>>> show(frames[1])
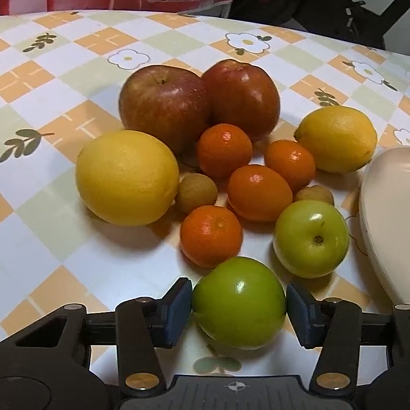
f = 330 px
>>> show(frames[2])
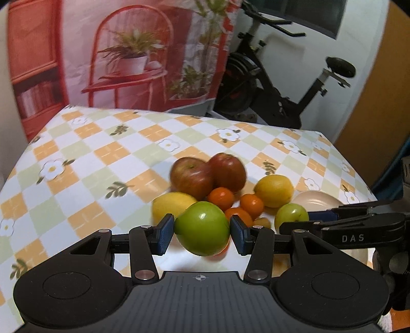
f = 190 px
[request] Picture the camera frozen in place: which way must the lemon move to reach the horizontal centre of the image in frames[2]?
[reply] Left.
